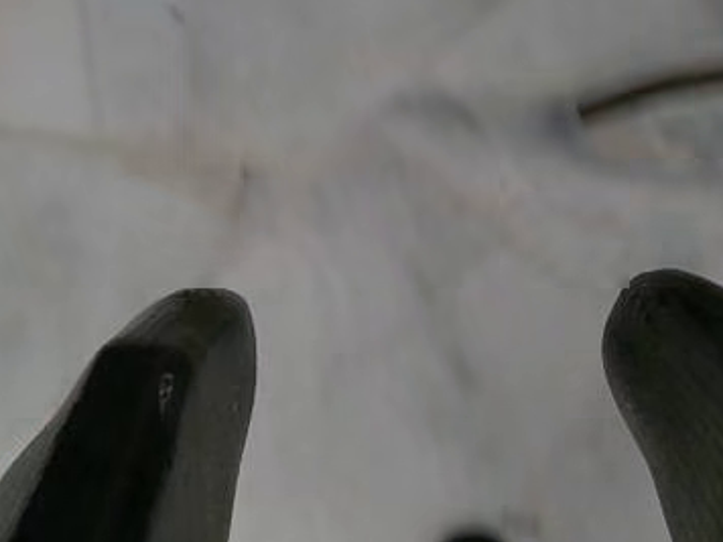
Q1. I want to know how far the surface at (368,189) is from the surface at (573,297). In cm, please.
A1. 20.5 cm

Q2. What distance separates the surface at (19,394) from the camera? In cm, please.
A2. It's about 70.3 cm away.

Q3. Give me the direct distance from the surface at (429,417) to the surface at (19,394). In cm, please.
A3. Roughly 34.7 cm in a straight line.

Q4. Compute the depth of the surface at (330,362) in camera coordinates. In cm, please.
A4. 69.4 cm, roughly.

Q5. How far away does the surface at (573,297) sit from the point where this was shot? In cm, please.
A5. About 70.3 cm.

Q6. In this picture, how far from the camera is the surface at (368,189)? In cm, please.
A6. The depth is 75.0 cm.

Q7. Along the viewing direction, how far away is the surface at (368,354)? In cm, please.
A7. It's roughly 69.4 cm from the lens.

